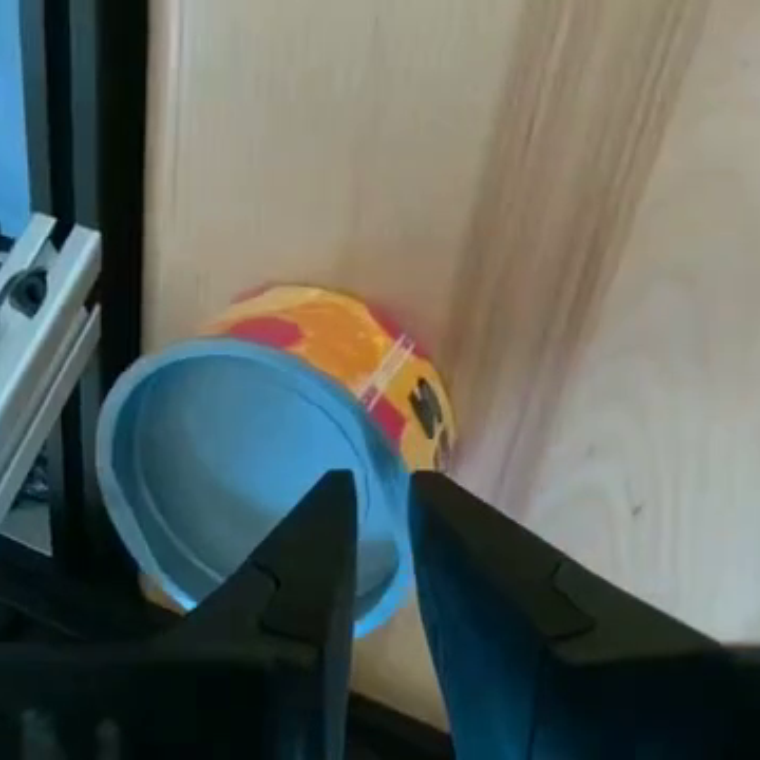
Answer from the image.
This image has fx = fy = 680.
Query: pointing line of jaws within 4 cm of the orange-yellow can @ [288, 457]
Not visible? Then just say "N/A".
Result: yep
